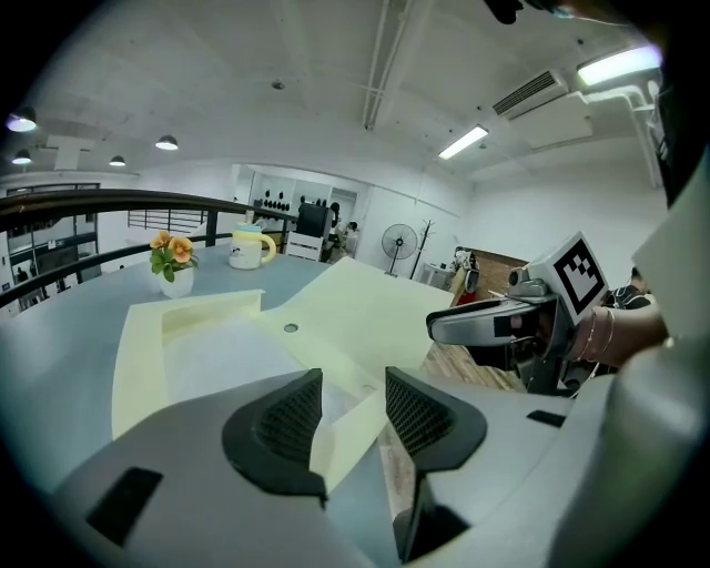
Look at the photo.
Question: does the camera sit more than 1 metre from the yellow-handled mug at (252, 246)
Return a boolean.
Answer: False

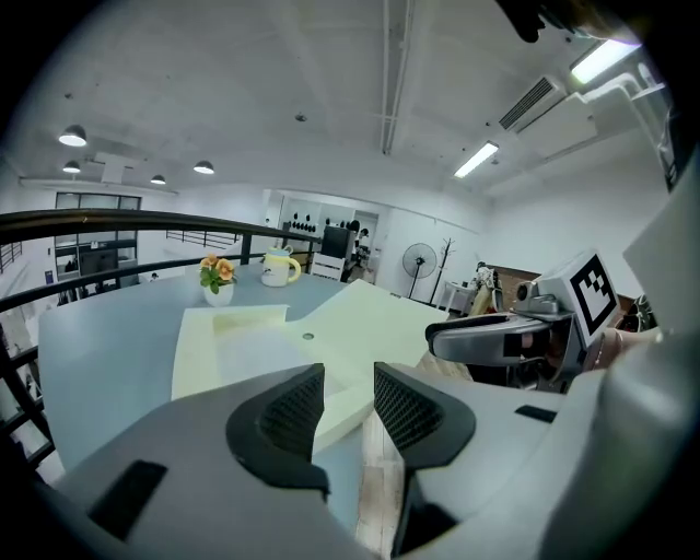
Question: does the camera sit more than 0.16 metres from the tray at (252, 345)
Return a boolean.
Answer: True

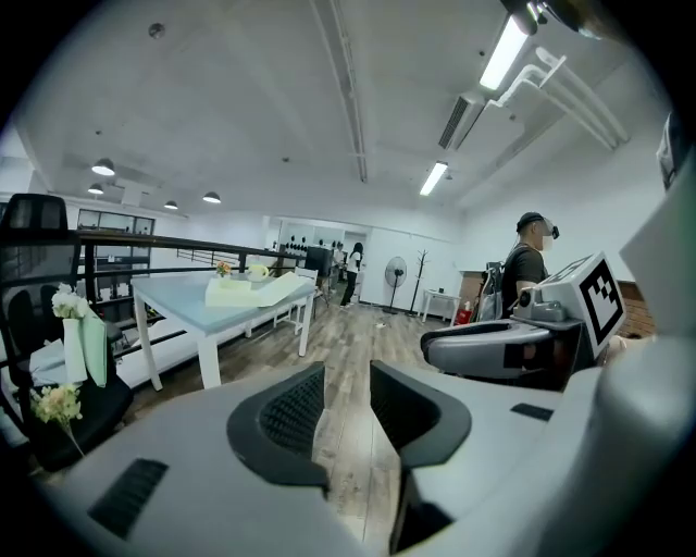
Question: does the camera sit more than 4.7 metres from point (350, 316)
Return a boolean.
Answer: False

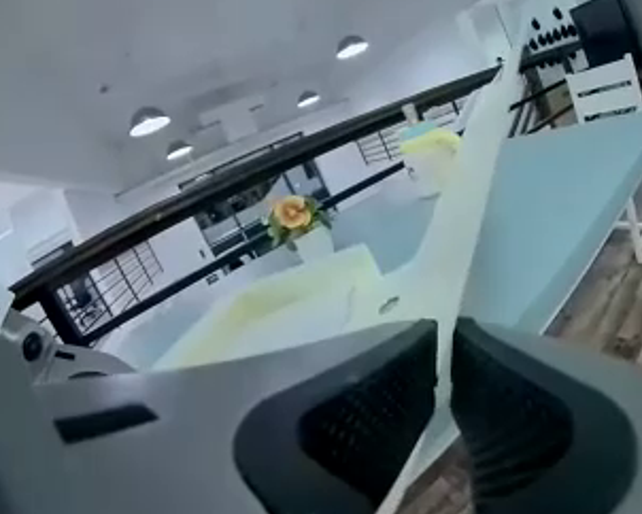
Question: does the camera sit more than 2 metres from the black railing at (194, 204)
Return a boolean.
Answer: False

